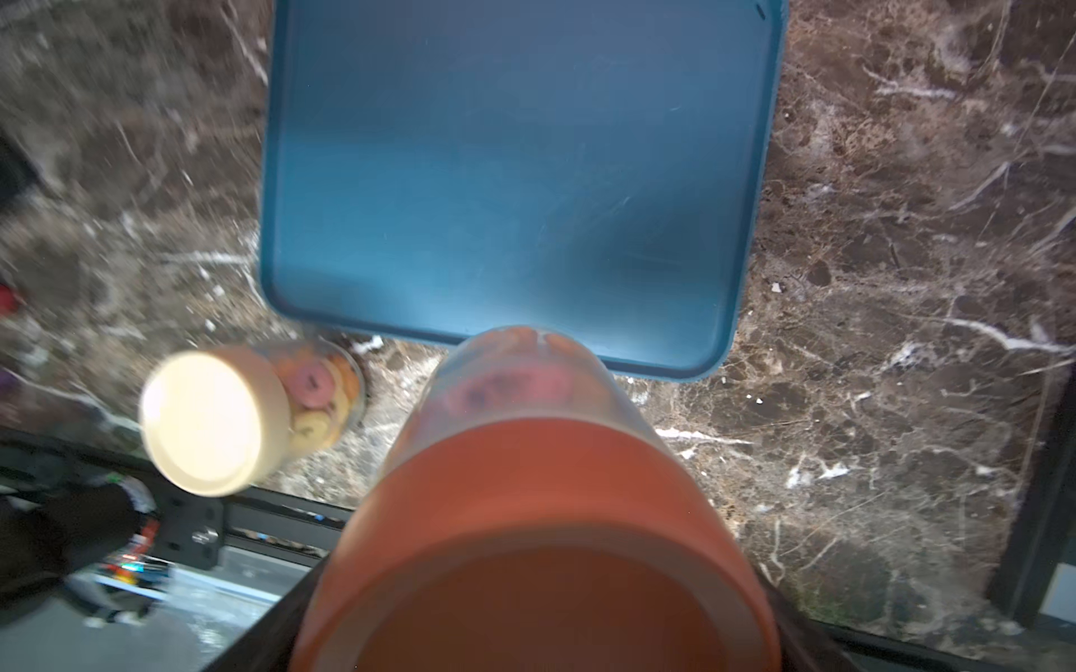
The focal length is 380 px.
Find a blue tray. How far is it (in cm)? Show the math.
Location: (513, 155)
Edge pixels: (265, 151), (757, 192)
Size in the image = √((757 − 265)² + (192 − 151)²) = 494 px
Physical size ≈ 38.5 cm
Depth = focal length × physical size ÷ size in the image = 380 × 38.5 ÷ 494 = 29.6 cm
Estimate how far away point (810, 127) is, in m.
0.263
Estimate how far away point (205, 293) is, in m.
0.333
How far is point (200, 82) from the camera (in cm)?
32.0
